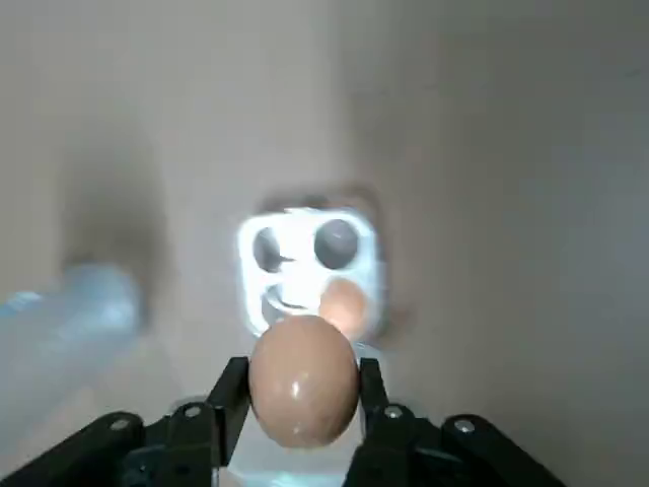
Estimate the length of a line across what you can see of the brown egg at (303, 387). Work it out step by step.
Physical size ~ 4.5 cm
Opposite edges: (303, 316), (303, 447)
Apparent size = 447 - 316 = 131 px
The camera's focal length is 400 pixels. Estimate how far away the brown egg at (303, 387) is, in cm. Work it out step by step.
Distance = focal length * physical size / apparent size = 400 * 4.5 / 131 = 13.7 cm
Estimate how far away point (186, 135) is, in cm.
31.1
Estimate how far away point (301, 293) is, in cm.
31.0
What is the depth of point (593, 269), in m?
0.307
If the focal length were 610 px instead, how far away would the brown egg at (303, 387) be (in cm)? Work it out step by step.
Distance = focal length * physical size / apparent size = 610 * 4.5 / 131 = 21.0 cm
